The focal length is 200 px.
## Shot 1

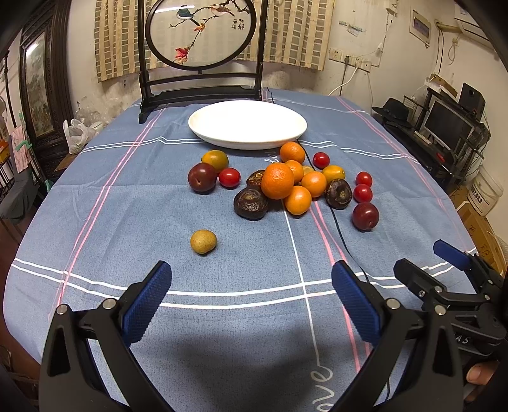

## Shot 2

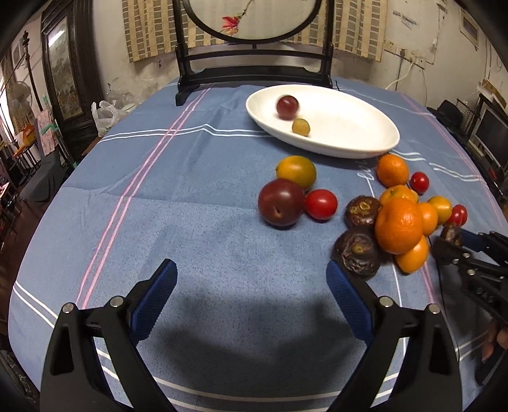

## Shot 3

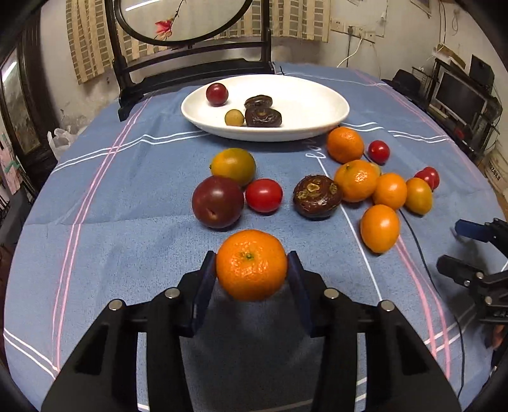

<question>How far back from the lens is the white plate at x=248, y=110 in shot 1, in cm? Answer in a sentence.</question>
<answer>I'd estimate 47.3 cm.</answer>
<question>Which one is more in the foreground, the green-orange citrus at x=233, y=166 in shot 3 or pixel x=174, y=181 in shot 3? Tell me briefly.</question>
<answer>Looks like the green-orange citrus at x=233, y=166 in shot 3.</answer>
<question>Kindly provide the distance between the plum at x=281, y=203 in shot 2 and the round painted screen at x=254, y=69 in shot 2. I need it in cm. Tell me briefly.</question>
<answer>Around 39.4 cm.</answer>
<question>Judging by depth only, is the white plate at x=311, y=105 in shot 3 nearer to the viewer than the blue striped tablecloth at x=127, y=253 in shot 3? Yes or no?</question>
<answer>No</answer>
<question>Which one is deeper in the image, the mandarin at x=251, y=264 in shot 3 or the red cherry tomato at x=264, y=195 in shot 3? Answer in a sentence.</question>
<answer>I'd go with the red cherry tomato.</answer>
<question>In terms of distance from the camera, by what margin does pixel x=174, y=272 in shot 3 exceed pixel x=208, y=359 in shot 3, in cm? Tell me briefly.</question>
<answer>Just about 3.9 cm.</answer>
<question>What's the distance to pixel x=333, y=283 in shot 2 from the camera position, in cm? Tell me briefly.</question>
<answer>10.0 cm, roughly.</answer>
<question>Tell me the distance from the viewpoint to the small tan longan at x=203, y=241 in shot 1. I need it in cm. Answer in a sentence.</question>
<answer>That's 19.5 cm.</answer>
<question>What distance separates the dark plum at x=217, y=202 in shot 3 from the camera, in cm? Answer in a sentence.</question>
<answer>It's 13.9 cm away.</answer>
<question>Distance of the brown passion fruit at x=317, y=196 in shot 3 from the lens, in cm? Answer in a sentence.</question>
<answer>The camera is 15.2 cm from the brown passion fruit at x=317, y=196 in shot 3.</answer>
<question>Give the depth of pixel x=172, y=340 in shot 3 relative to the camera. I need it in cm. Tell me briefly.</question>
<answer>About 4.9 cm from the camera.</answer>
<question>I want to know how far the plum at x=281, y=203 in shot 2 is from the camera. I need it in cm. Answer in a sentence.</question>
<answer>I'd say 15.3 cm.</answer>
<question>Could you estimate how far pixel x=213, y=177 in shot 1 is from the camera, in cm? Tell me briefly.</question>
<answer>Roughly 26.1 cm.</answer>
